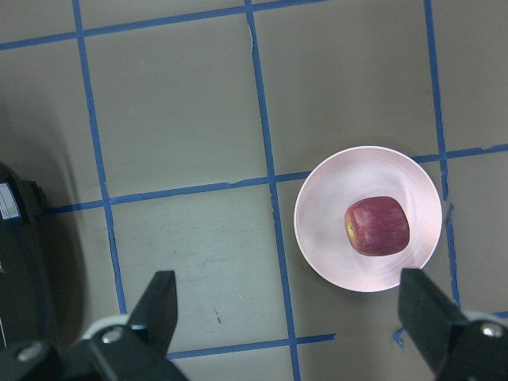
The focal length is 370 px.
Q1. how far forward must the claw go to be level with the wide pale pink plate at (359,174)
I need it in mm. Answer in a sentence.
A1. The gripper's remaining advance to be level with the wide pale pink plate at (359,174) is 360 millimetres.

Q2. How far should you strafe to line up with the dark red apple at (376,225) (mm)? Answer in a sentence.
A2. Relative to the jaws, the side-to-side position of the dark red apple at (376,225) is 121 millimetres to the right.

Q3. Quick one: depth of the dark red apple at (376,225) (mm)? Answer in a sentence.
A3. The scene depth at the dark red apple at (376,225) is 444 millimetres.

